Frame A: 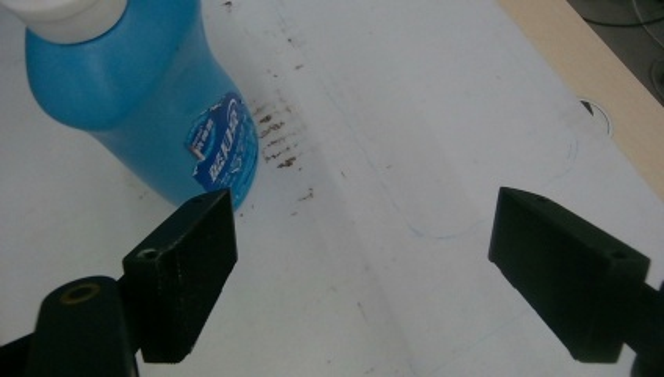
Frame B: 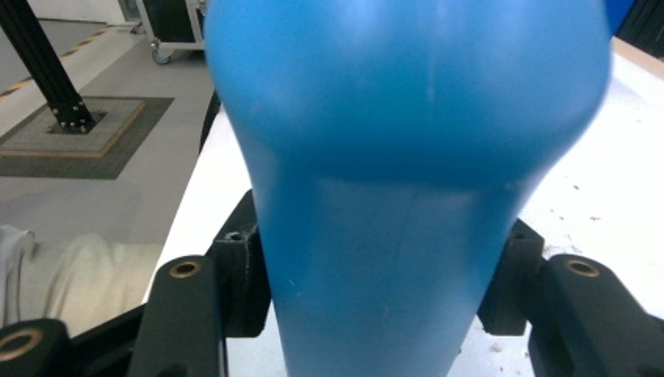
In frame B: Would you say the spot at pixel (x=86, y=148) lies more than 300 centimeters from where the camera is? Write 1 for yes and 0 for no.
0

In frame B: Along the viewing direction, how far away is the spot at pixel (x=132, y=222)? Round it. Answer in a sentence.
That's 105 centimeters.

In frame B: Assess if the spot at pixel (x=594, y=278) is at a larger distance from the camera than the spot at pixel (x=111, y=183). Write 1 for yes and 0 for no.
0

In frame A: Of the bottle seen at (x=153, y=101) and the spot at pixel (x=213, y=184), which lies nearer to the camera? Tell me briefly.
The bottle seen at (x=153, y=101), it seems.

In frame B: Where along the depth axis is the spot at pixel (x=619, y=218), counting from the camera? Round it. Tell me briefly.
Somewhere near 23 centimeters.

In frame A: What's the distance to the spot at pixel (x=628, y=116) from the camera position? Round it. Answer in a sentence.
I'd say 32 centimeters.

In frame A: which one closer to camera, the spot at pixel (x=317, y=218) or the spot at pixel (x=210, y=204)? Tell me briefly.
Should be the spot at pixel (x=210, y=204).

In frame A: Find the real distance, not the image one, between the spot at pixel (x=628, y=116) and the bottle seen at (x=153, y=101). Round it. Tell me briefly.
About 40 centimeters.

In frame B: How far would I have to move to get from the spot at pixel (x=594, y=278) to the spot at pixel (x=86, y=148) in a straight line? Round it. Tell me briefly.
~162 centimeters

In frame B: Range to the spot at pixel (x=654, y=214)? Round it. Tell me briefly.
24 centimeters from the camera.

